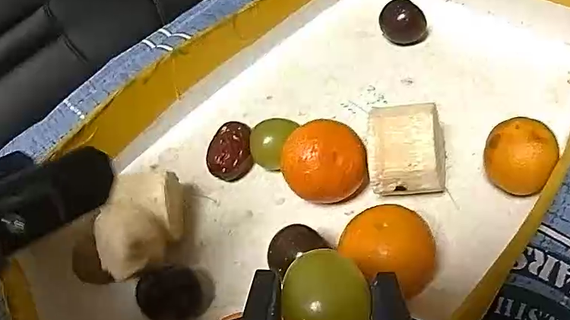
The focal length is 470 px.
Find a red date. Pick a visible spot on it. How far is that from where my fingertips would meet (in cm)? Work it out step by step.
Where the fingertips would meet: at (324, 291), depth ≈ 12.9 cm
Red date: at (228, 157), depth ≈ 21.3 cm
Forward = object depth − fingertip depth = 21.3 − 12.9 = 8.4 cm
Right of the fingertips ≈ -4.3 cm
Down from the fingertips ≈ -3.9 cm
Distance = √(forward² + right² + down²) = √(8.4² + (-4.3)² + (-3.9)²) = 10.2 cm
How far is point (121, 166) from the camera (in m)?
0.24
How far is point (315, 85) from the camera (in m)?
0.26
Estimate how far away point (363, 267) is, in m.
0.15
